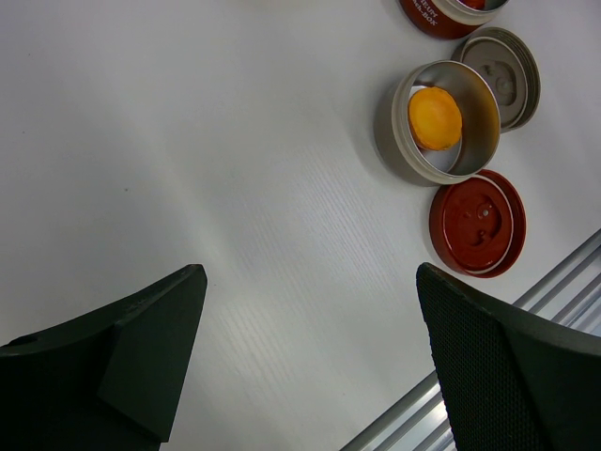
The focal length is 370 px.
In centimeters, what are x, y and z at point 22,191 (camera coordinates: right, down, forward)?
(-21.0, -2.6, 26.9)

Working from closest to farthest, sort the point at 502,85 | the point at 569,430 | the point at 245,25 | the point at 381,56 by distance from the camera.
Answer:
the point at 569,430 → the point at 245,25 → the point at 381,56 → the point at 502,85

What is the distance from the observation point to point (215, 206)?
0.315 metres

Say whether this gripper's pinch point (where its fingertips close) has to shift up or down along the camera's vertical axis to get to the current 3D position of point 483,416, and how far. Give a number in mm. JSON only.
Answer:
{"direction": "down", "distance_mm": 29}

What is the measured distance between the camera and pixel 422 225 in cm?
38.3

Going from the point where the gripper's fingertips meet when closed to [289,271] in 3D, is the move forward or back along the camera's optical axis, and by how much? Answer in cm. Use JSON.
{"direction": "forward", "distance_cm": 18.4}

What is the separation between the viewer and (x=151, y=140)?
30.0 cm

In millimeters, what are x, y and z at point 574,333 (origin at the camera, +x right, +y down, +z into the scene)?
(59, 24, 80)

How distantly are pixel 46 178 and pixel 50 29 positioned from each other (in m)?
0.116

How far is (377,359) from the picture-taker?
359 millimetres

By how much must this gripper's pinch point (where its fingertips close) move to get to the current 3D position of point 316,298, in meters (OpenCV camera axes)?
(0.010, 0.048, 0.192)

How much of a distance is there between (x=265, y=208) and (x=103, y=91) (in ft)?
0.524

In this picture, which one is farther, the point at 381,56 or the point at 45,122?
the point at 381,56

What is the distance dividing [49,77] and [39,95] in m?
0.016

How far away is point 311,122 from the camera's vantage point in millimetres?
347

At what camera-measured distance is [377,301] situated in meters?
0.362

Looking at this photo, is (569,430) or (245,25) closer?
(569,430)

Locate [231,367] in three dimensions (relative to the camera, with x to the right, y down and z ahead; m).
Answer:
(-0.063, 0.121, 0.313)

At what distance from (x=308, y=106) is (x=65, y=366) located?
12.45 inches

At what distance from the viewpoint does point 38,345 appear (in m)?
0.068

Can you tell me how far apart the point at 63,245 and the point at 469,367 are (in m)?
0.290

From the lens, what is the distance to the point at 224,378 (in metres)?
0.311

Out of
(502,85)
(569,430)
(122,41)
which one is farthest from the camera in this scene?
(502,85)

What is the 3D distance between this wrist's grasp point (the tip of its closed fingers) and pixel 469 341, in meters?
0.067

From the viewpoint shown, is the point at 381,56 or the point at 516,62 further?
the point at 516,62

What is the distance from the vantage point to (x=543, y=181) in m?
0.442

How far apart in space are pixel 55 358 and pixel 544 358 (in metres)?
0.088
